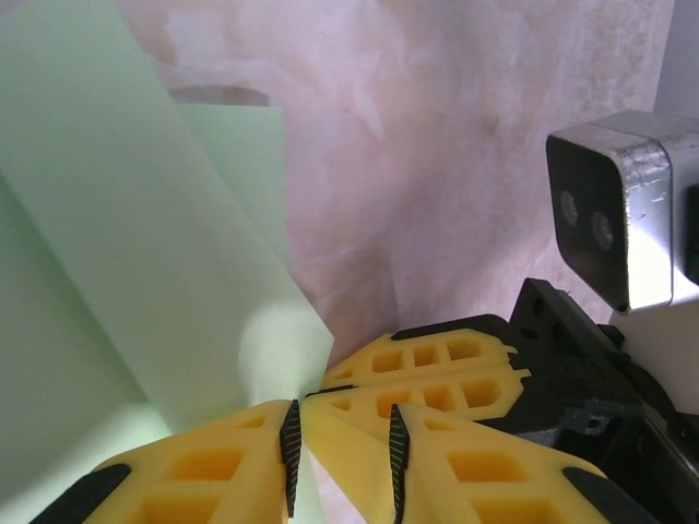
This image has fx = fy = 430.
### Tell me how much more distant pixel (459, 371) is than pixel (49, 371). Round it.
around 0.04 metres

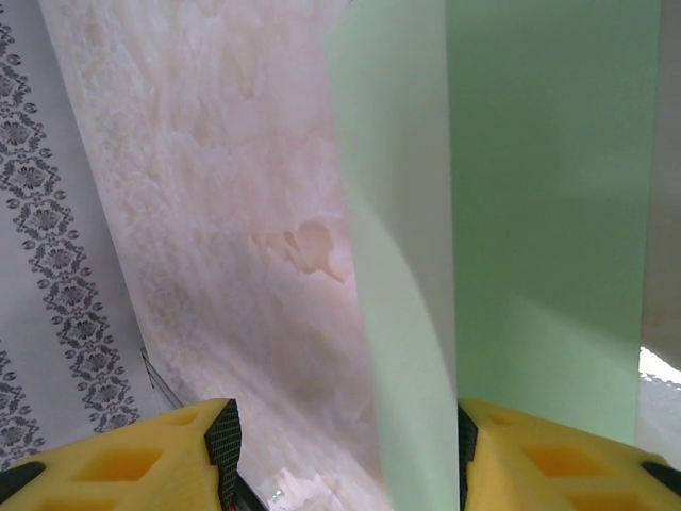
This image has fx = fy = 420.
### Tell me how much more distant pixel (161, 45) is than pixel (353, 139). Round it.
around 0.11 metres

